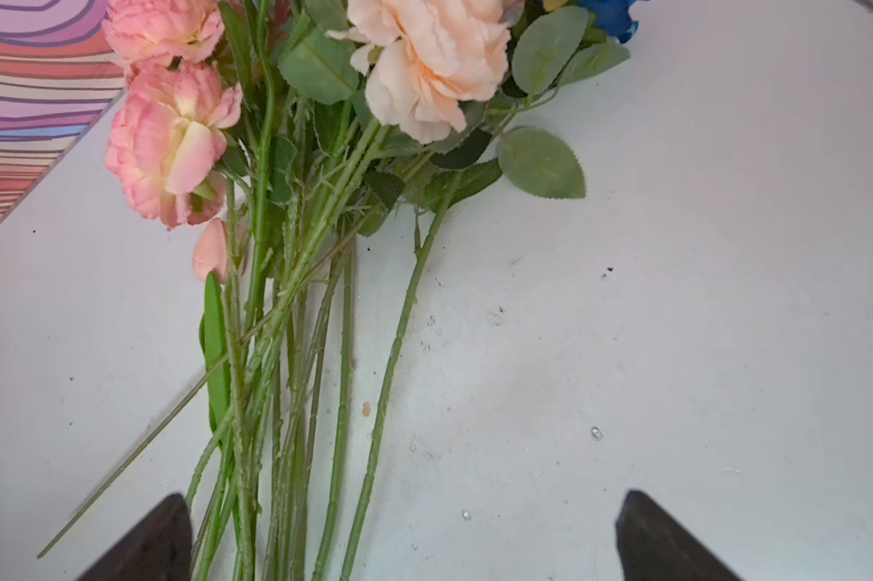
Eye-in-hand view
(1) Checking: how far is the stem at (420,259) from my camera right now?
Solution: 10.3 inches
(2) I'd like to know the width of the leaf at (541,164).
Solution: 1.7 inches
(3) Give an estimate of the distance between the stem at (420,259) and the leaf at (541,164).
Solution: 3.3 inches
